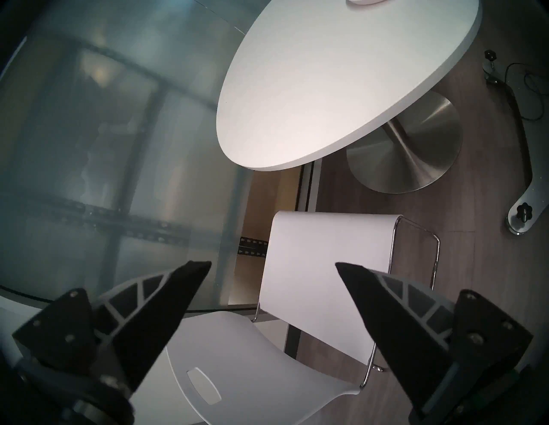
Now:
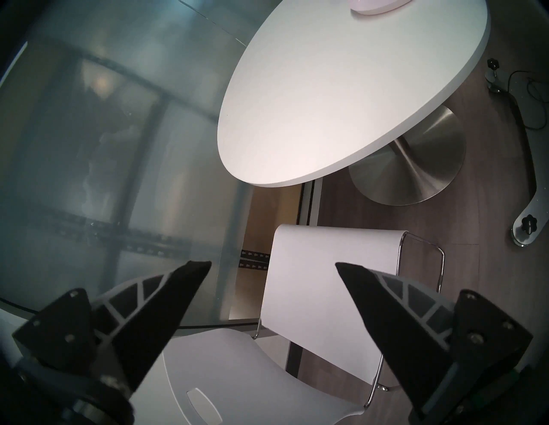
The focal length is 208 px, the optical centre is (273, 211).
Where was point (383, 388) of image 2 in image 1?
[379, 369]
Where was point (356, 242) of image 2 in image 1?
[352, 227]
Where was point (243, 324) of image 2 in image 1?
[242, 309]
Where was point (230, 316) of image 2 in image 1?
[229, 301]
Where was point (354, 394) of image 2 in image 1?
[350, 379]
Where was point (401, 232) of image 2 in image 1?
[396, 216]
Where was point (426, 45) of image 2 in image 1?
[419, 33]
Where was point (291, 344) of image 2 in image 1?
[289, 326]
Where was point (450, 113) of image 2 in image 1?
[449, 103]
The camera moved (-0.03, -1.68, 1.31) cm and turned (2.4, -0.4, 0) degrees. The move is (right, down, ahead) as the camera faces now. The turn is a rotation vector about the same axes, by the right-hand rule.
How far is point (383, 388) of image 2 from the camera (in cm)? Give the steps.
Match in image 1: (379, 369)
Lens distortion: too large to triangulate
Estimated depth ≈ 40.9 cm
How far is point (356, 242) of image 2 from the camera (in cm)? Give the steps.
Match in image 1: (352, 227)
Lens distortion: small
Corrected for the turn = (352, 227) rotated by (-2.4, 0.4, 0) degrees = (354, 236)
Shift in y = 236 - 242 = -6 px, too small to triangulate
Estimated depth ≈ 54.9 cm
